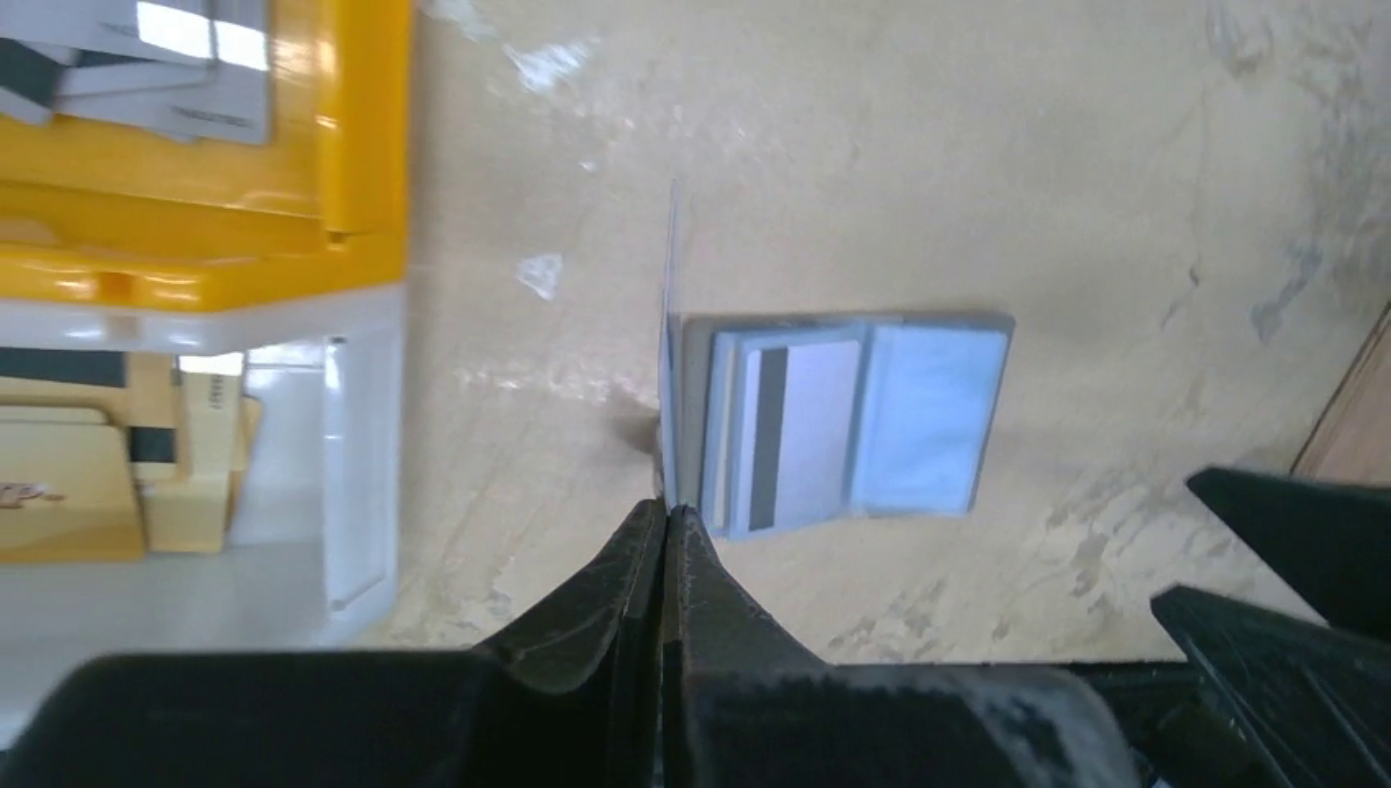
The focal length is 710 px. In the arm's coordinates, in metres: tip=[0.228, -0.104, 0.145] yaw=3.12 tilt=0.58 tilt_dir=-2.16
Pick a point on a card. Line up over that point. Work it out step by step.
Card: at (69, 516)
Going straight down, the gripper lands at: (560, 342)
Offset right in the picture ≈ -0.161 m
Offset up in the picture ≈ -0.040 m
Picture right, in the arm's axes = (cos(yaw), sin(yaw)) = (cos(3.12), sin(3.12)) = (-1.000, 0.022)
Picture up, in the arm's axes = (-sin(yaw), cos(yaw)) = (-0.022, -1.000)
Move = offset right * picture right + offset up * picture up = -0.161 * (-1.000, 0.022) + (-0.040) * (-0.022, -1.000) = (0.162, 0.036) m
Goal = tip + move = (0.228, -0.104) + (0.162, 0.036) = (0.390, -0.068) m
Length of the move = sqrt(0.162^2 + 0.036^2) = 0.166 m
Lined up to begin with (within 0.02 m)? 0.166 >= 0.02, so no
